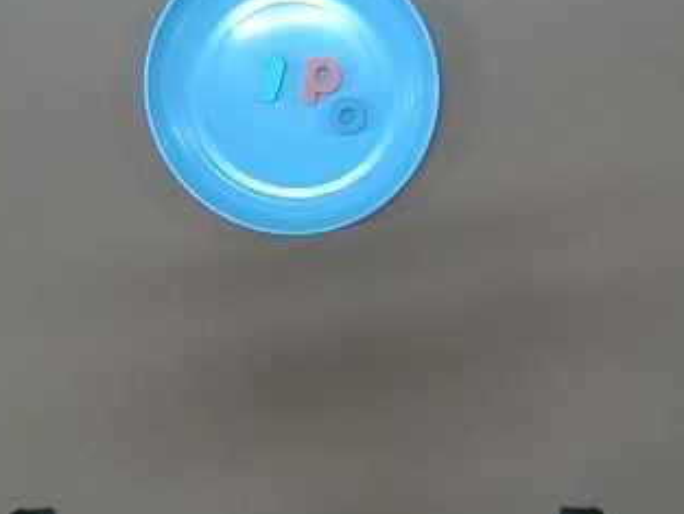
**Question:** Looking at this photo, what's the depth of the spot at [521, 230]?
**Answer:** 608 millimetres.

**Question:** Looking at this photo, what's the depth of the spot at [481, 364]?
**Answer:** 634 millimetres.

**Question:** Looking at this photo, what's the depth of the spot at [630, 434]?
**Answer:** 646 millimetres.

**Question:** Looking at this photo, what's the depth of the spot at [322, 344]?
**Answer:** 633 millimetres.

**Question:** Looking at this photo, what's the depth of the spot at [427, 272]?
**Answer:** 617 millimetres.

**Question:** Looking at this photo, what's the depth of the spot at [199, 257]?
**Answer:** 618 millimetres.

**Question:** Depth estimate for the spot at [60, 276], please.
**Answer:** 624 millimetres.

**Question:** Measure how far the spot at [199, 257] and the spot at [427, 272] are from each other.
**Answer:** 165 millimetres.

